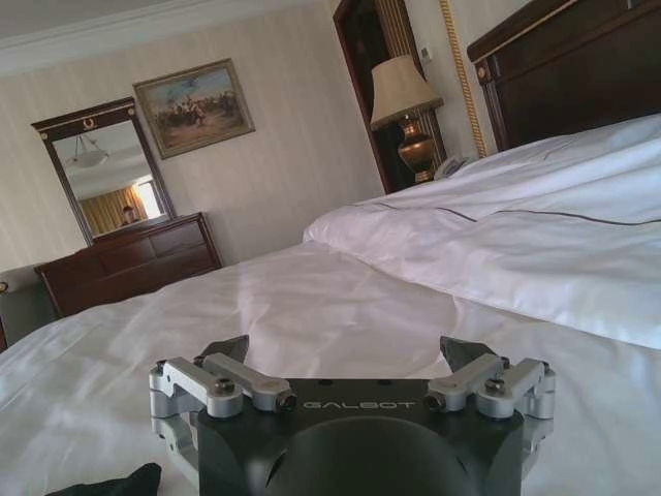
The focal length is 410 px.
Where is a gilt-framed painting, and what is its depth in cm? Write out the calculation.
Position in the image: (193, 107)
Edge pixels: (148, 122), (241, 92)
Size in pixels = √((241 - 148)² + (122 - 92)²) = 98 px
Actual size ≈ 79.3 cm
Depth = focal length · actual size / size in pixels = 410 · 79.3 / 98 = 331.8 cm
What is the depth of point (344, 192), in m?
3.65
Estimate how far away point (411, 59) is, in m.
2.27
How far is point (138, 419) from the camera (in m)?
0.45
